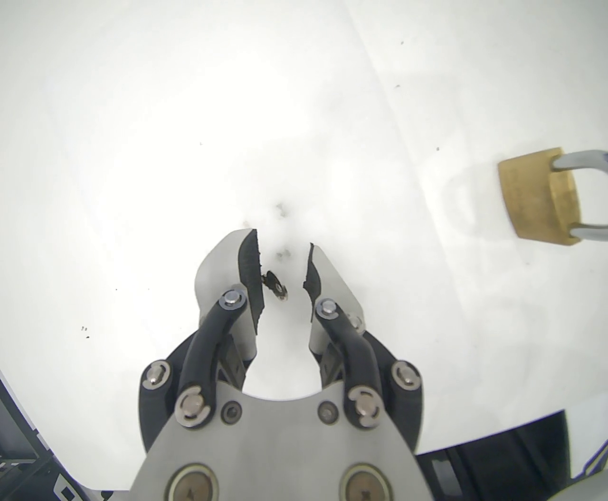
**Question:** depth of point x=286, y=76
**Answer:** 5.1 in.

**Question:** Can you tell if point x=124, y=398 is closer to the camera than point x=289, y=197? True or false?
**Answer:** False.

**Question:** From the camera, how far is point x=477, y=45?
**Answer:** 4.4 in.

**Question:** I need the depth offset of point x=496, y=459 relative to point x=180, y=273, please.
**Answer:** 9.1 in.

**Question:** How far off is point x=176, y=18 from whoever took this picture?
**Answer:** 5.1 in.

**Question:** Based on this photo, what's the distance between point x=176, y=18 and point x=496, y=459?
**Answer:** 30.8 in.

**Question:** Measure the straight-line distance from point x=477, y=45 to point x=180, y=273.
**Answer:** 9.0 in.

